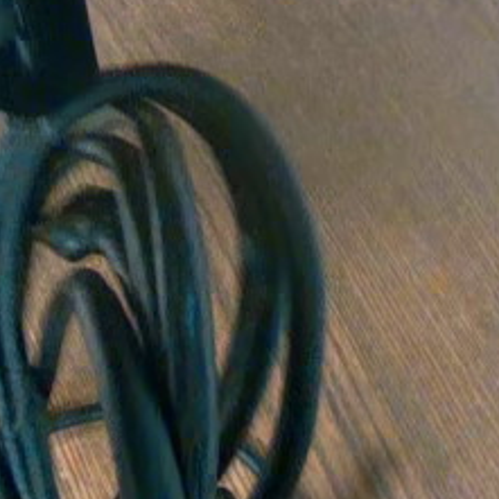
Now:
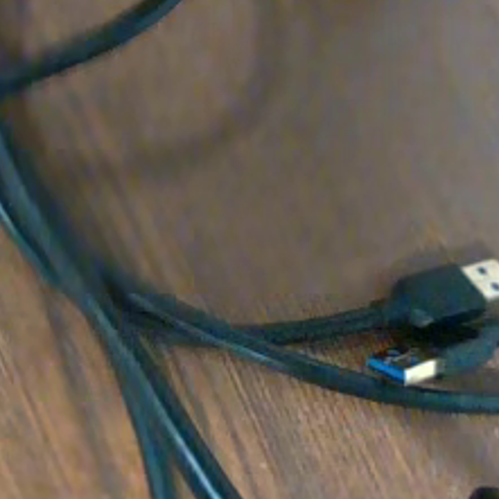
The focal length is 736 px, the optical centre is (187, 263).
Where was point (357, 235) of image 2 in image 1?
[415, 210]
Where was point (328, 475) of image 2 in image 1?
[404, 369]
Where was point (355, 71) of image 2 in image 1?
[406, 99]
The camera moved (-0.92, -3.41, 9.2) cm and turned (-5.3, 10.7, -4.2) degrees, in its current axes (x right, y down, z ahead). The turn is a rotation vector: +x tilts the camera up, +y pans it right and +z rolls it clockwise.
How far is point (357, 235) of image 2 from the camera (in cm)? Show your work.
Match in image 1: (415, 210)
Lens distortion: small
Without the rotation = (415, 210) rotated by (5.3, -10.7, 4.2) degrees = (278, 156)
Disparity in x = 278 − 357 = -79 px
Pixels from centre = 278 − 187 = 91 px
Depth = (focal length × move right − pixels from centre × move ahead) / disparity = (736 × (-0.92) − 91 × 9.2) / (-79) = (-677.12 − 837.2) / (-79) = -1514.32 / (-79) = 19.2 cm
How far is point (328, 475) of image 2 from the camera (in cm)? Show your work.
Match in image 1: (404, 369)
Lens distortion: small
Without the rotation = (404, 369) rotated by (5.3, -10.7, 4.2) degrees = (254, 308)
Disparity in y = 308 − 475 = -167 px
Pixels from centre = 308 − 263 = 45 px
Depth = (focal length × move down − pixels from centre × move ahead) / disparity = (736 × (-3.41) − 45 × 9.2) / (-167) = (-2509.76 − 414) / (-167) = -2923.76 / (-167) = 17.5 cm
